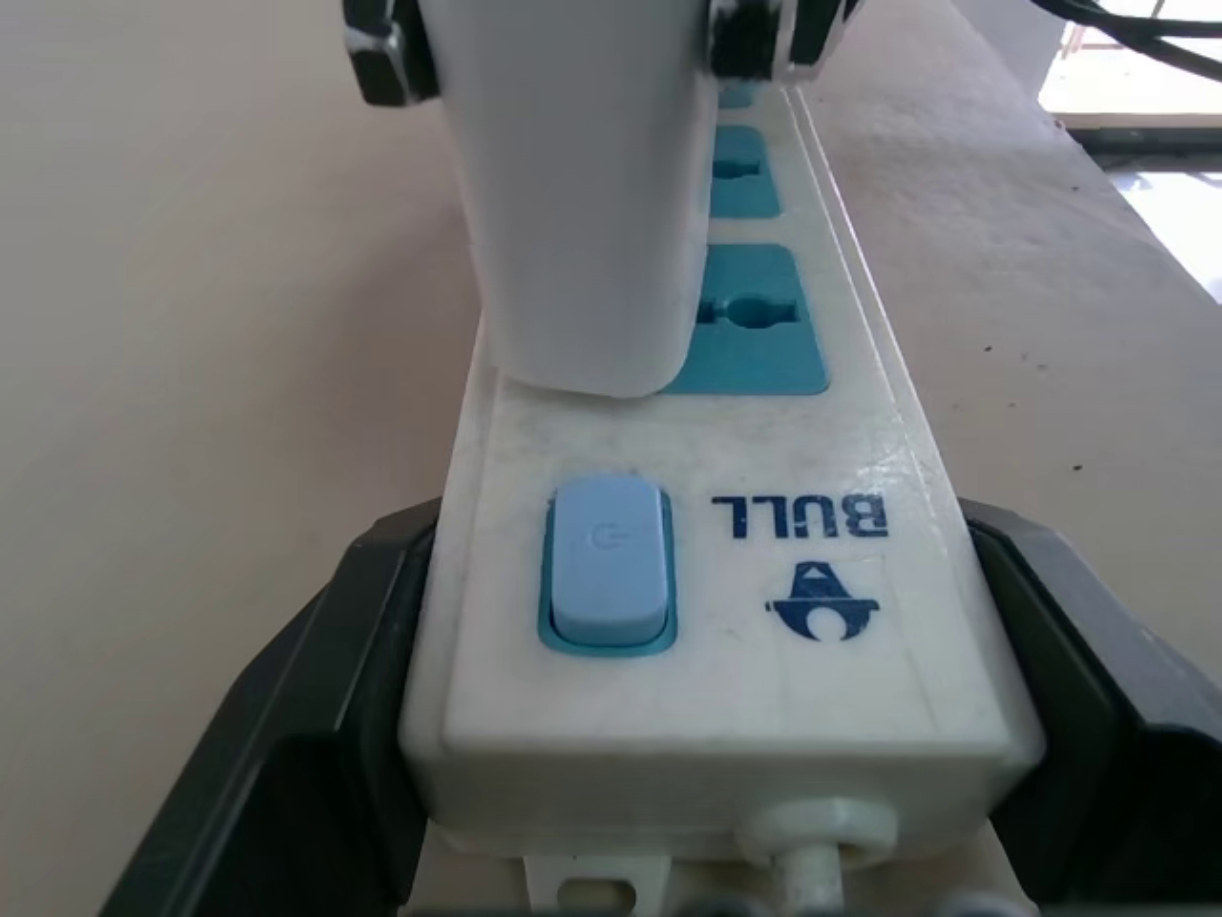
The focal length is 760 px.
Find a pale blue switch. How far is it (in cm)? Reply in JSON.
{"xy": [608, 530], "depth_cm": 7.6}
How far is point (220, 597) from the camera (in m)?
0.109
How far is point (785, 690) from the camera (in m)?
0.068
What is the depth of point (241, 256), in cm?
16.7
